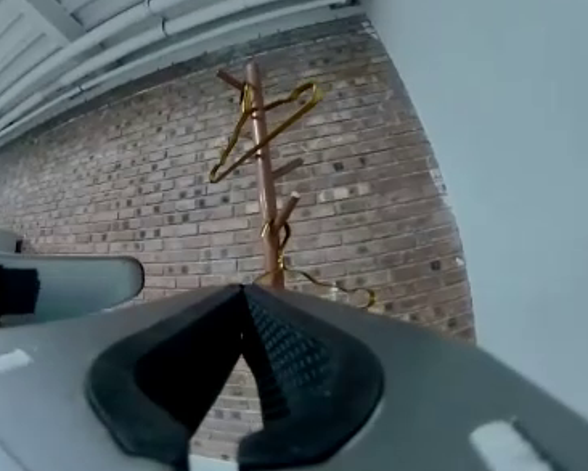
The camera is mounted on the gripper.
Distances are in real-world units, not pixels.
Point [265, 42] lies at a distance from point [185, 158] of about 81.8 cm.
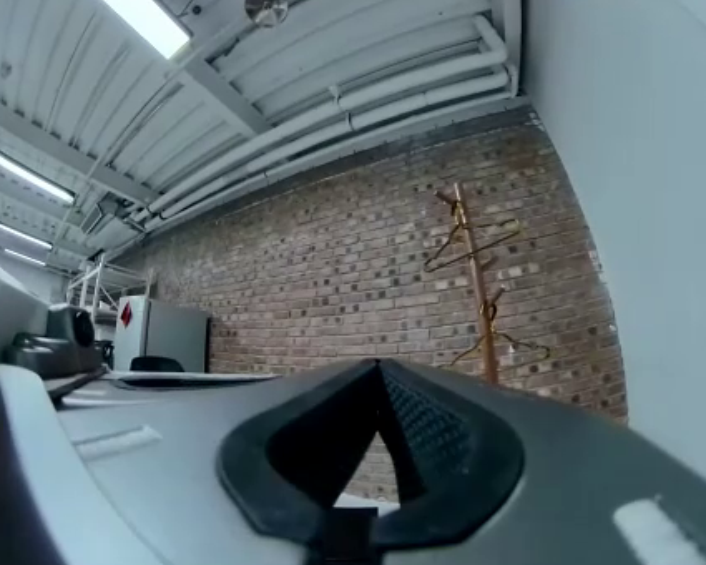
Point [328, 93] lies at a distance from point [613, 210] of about 180.8 cm.
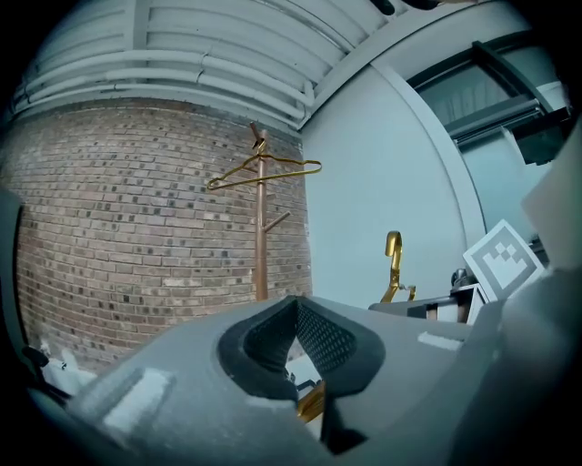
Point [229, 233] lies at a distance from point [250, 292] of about 40.8 cm.
